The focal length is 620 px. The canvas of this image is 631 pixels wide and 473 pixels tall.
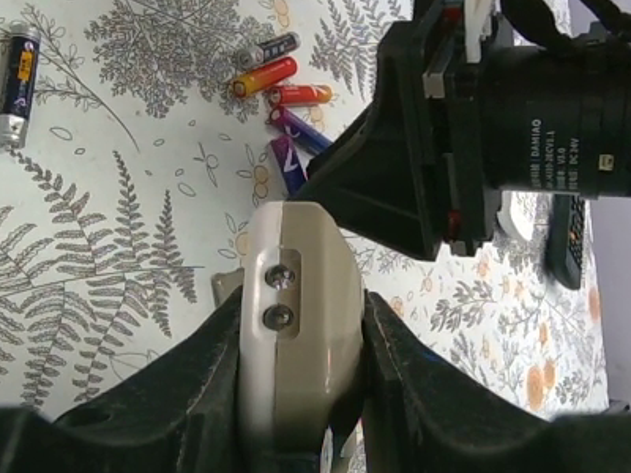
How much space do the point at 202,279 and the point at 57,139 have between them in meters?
0.085

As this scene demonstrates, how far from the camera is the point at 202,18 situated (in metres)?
0.285

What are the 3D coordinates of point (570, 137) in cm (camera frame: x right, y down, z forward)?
(8.8, -3.4, 21.3)

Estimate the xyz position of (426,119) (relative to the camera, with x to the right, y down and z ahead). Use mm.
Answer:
(39, -42, 218)

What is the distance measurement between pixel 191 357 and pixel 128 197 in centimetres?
16.0

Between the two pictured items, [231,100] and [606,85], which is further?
[231,100]

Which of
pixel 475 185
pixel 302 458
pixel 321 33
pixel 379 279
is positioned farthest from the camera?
pixel 379 279

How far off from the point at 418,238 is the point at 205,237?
0.308ft

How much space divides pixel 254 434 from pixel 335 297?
2.6 centimetres

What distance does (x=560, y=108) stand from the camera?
0.696 feet

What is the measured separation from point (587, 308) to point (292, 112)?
0.523 metres

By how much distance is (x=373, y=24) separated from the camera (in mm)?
400

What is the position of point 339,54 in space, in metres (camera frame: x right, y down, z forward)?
(0.015, -0.109, 0.368)

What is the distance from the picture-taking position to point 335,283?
4.27 inches

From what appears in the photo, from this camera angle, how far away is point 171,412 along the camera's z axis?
77mm

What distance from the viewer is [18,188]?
0.695 feet

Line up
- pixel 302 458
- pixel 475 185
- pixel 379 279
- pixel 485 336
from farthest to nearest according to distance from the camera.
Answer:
pixel 485 336 → pixel 379 279 → pixel 475 185 → pixel 302 458

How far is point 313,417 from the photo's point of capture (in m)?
0.098

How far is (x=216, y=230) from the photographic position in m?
0.281

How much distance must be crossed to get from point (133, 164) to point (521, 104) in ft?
0.494

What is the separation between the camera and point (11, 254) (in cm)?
20.8

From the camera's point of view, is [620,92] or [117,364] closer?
[620,92]

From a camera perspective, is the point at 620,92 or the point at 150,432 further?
the point at 620,92
